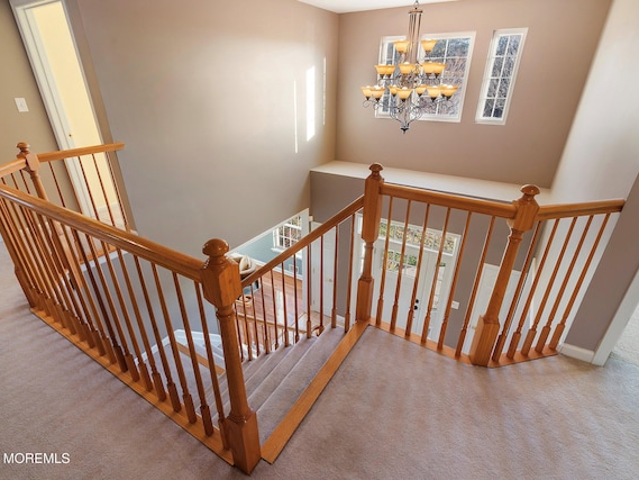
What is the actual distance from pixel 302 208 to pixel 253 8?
2895 mm

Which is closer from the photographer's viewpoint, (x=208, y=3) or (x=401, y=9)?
(x=208, y=3)

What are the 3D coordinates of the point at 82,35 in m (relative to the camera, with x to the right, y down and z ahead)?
(-1.81, -1.56, 2.51)

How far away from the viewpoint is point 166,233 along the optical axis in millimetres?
3549

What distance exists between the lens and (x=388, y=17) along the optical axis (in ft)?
16.0

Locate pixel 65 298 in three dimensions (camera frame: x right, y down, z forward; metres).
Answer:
(-1.48, 0.34, 1.91)

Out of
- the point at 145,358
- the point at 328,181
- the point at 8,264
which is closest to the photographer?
the point at 8,264

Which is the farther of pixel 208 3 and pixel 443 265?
pixel 443 265

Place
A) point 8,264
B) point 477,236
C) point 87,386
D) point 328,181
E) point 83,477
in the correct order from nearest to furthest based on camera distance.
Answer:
point 83,477 < point 87,386 < point 8,264 < point 477,236 < point 328,181

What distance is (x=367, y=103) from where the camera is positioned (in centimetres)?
556

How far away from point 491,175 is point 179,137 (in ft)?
14.4

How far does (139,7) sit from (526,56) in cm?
449

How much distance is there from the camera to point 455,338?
5.46 metres

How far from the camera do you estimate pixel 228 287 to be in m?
1.02

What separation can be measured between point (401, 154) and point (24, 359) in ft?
17.2

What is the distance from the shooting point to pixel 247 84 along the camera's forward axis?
3.95 metres

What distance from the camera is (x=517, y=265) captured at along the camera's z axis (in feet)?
15.2

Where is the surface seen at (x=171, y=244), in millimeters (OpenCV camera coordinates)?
(-1634, 50, 3622)

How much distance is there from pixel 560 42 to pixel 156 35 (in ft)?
15.1

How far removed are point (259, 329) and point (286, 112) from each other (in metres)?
3.19

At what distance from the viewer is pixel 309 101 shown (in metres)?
5.10

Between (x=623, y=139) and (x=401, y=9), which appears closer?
(x=623, y=139)

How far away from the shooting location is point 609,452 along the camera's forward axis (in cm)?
153
